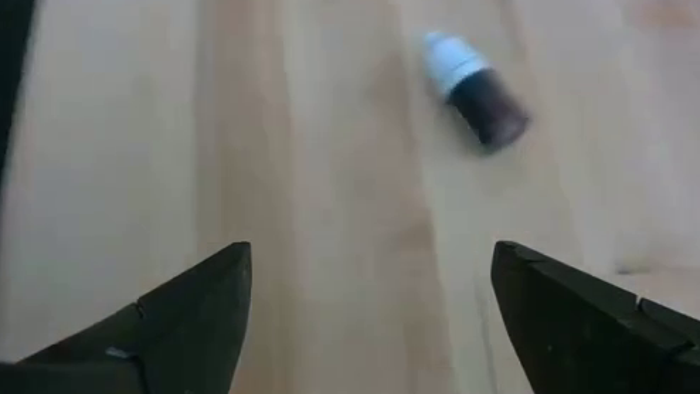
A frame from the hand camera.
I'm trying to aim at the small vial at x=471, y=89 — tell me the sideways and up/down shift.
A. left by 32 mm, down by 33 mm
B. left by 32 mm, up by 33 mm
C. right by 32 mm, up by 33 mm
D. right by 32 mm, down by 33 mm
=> C. right by 32 mm, up by 33 mm
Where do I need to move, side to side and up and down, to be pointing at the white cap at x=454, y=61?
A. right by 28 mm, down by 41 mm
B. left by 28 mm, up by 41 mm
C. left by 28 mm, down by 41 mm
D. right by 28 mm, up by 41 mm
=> D. right by 28 mm, up by 41 mm
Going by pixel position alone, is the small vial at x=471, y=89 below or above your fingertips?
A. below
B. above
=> B. above
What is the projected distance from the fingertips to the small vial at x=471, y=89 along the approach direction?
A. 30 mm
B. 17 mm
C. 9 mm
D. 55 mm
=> D. 55 mm
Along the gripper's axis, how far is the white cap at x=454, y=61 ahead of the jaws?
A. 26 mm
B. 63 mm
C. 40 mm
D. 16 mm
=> B. 63 mm
